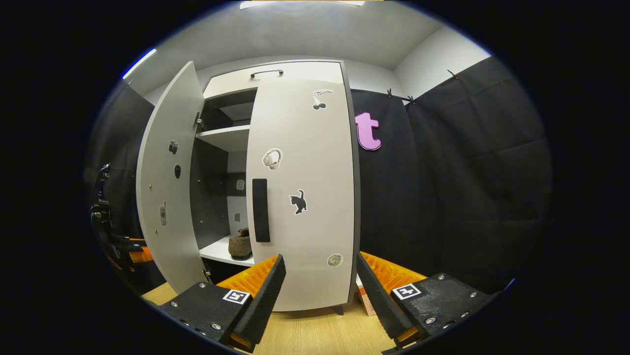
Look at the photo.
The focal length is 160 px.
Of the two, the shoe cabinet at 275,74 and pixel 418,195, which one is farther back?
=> pixel 418,195
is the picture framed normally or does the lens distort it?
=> it's distorted, with a round fisheye view and black edges
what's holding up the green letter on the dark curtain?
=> the letter is pink, not green, and i can't see what holds it up
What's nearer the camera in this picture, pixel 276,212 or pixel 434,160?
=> pixel 276,212
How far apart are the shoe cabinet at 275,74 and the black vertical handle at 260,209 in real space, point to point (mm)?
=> 494 millimeters
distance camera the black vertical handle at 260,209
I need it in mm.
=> 324 millimeters
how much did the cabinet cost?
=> can't tell from the photo
